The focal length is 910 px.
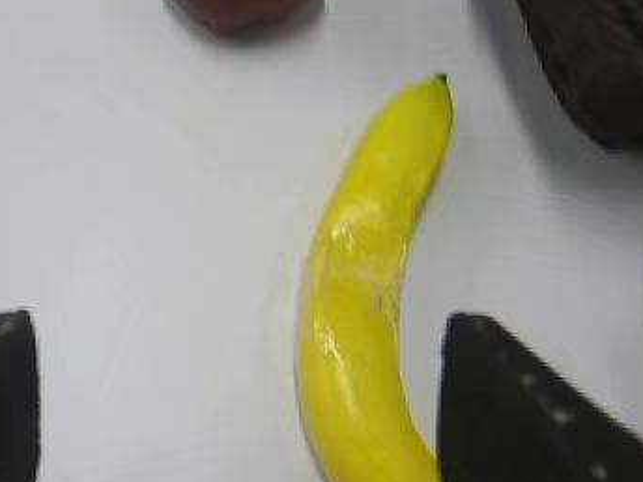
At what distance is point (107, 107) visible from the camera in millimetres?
360

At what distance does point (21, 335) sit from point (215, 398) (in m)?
0.225

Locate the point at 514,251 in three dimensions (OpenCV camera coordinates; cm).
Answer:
(7.3, 0.3, 36.5)

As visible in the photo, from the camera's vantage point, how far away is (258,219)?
0.353 m

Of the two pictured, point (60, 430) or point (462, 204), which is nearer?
point (60, 430)

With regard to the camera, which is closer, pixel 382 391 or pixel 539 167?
pixel 382 391

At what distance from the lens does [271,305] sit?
13.49 inches

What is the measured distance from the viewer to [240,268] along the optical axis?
346 millimetres

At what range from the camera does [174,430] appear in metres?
0.323

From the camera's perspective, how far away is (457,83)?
388mm

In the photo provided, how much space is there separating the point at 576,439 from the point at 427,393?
0.251 metres

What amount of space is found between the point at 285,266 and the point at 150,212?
0.055 m

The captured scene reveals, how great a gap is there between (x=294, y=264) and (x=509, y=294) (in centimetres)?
8.1

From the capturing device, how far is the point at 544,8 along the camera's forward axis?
34.3 cm

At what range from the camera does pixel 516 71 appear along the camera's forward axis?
39.4 cm

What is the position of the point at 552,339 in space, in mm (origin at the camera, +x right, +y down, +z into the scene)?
(83, 35, 355)

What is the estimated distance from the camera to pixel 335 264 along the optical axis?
321mm

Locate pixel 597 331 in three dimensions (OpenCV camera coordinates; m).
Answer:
(0.100, 0.032, 0.359)

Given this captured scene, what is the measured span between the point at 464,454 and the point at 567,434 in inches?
0.92

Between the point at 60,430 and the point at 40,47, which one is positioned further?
the point at 40,47
